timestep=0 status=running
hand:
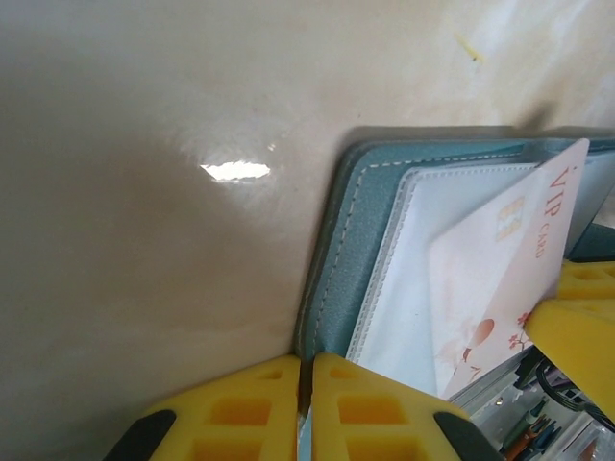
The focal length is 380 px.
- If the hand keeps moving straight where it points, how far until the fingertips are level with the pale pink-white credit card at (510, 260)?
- Approx. 2.4 cm.
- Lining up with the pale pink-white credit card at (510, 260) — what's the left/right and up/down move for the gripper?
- Right: 5.9 cm, up: 1.8 cm.
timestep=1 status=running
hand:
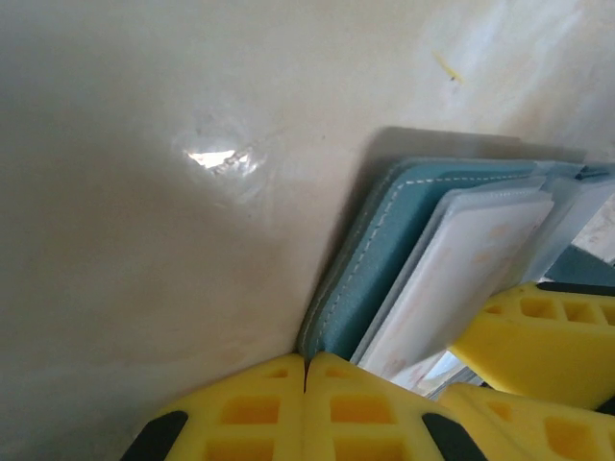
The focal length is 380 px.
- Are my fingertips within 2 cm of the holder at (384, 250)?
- No.
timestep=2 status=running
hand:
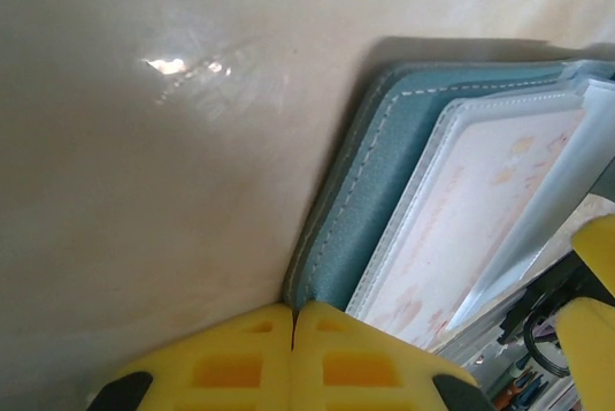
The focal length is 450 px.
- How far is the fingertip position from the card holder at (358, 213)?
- Approx. 3.2 cm.
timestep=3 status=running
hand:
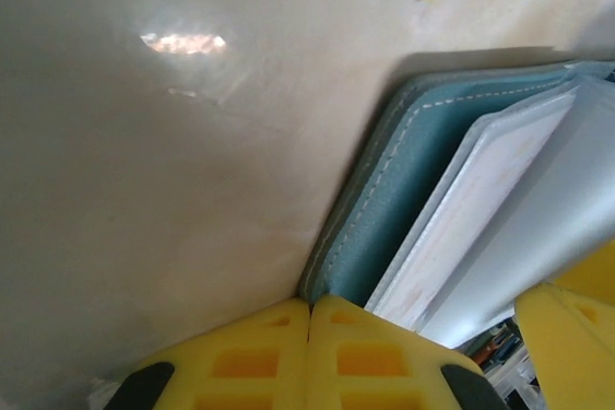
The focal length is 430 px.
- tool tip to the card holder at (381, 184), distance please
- Approx. 4.1 cm.
